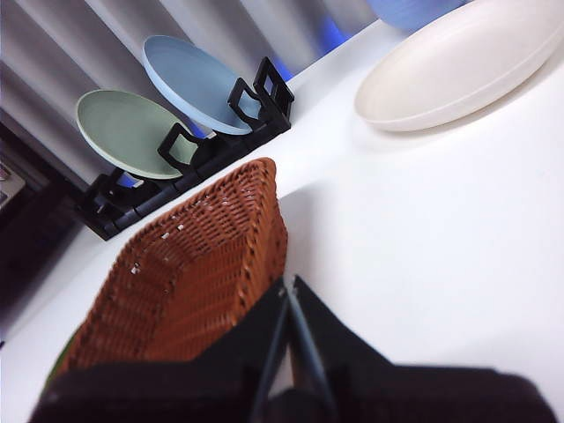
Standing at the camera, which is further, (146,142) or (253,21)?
(253,21)

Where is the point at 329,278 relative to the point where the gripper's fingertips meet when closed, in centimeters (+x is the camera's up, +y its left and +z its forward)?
(-2.2, -2.9, 17.6)

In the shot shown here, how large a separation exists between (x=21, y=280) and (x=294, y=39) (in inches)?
30.58

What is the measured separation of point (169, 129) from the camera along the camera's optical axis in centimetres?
72.1

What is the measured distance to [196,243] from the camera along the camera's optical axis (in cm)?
41.9

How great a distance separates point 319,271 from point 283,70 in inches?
22.93

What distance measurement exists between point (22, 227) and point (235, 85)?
54.8cm

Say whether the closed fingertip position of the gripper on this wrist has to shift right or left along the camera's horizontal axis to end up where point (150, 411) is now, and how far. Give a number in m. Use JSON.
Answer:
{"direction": "left", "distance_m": 0.019}

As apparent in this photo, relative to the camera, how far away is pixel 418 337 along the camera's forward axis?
0.728 ft

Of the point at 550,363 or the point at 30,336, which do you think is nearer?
the point at 550,363

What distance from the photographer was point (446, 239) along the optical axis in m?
0.259

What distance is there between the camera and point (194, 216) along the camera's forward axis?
40.3cm

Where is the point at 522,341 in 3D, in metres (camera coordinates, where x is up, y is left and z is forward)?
(-0.062, -0.111, 0.189)

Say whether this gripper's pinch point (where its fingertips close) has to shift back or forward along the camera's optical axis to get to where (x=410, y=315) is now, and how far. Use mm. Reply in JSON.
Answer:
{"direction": "forward", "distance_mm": 112}

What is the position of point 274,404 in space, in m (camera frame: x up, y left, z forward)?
(-0.036, 0.003, 0.075)

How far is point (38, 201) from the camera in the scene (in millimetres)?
865

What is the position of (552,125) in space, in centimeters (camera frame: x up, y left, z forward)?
(5.8, -18.1, 27.4)

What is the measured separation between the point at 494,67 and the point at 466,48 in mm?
69

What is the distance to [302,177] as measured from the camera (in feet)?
1.464

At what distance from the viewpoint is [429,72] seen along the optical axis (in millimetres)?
426

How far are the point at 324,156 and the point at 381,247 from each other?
18.5cm

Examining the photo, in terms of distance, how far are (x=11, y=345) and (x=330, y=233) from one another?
23.46 inches

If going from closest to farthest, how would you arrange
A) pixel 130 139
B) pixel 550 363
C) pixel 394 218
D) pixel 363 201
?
pixel 550 363 < pixel 394 218 < pixel 363 201 < pixel 130 139

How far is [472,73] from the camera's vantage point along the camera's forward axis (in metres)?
0.375

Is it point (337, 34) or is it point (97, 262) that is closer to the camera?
point (97, 262)

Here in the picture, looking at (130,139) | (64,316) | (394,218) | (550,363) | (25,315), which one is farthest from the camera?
(25,315)

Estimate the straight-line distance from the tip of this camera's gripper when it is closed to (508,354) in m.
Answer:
0.128
